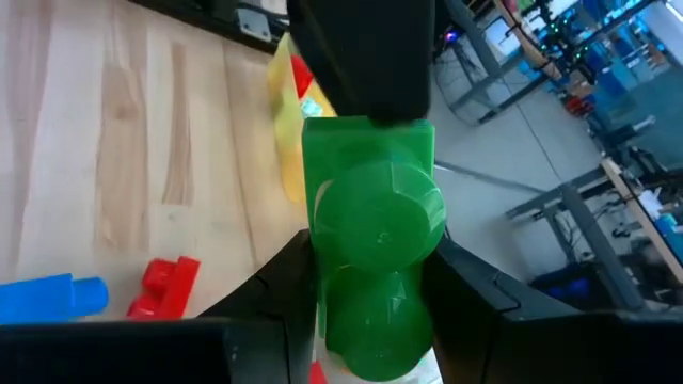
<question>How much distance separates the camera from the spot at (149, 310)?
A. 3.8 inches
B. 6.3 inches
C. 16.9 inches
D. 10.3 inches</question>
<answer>D</answer>
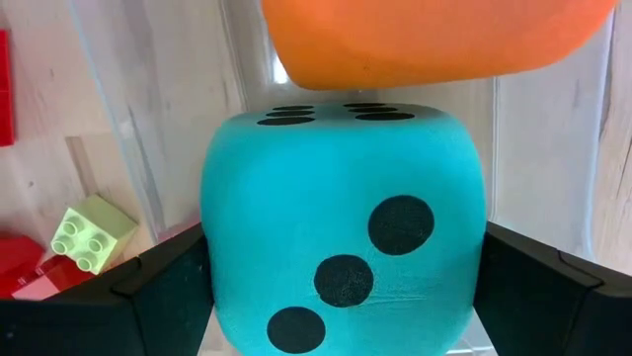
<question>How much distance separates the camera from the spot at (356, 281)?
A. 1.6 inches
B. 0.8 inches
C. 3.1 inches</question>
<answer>C</answer>
